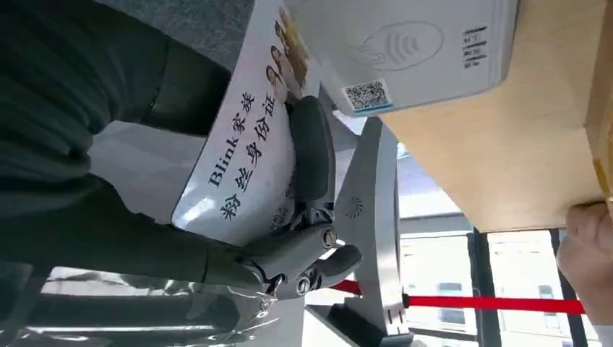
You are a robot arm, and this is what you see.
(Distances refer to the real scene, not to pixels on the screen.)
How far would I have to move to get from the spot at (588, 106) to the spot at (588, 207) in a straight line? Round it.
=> 26 centimeters
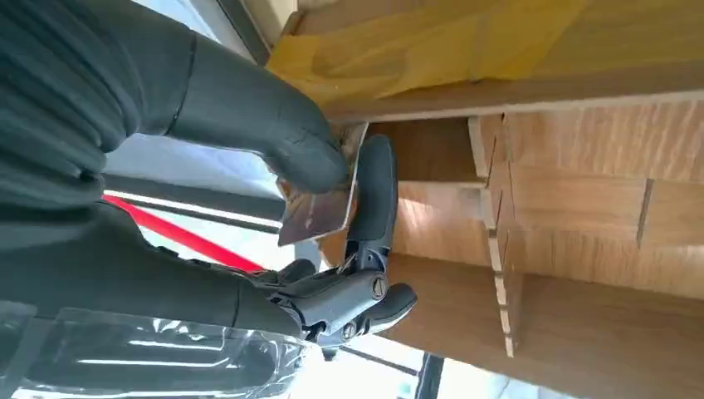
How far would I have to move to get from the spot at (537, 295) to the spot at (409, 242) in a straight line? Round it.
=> 9 centimeters
